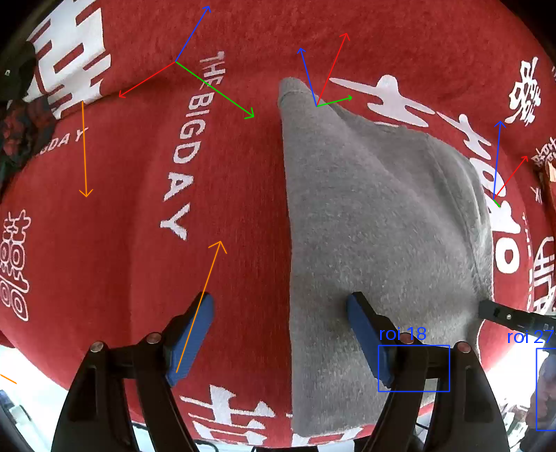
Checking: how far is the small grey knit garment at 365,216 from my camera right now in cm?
12.6
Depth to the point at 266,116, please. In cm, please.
22.7
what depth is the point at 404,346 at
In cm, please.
6.2
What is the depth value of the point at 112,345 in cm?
14.6
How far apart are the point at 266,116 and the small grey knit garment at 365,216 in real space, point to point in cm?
17.2
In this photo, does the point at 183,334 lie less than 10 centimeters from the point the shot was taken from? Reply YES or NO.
YES
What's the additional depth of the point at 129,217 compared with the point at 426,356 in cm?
13.3
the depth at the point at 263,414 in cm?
14.7
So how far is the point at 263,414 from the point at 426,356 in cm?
17.7
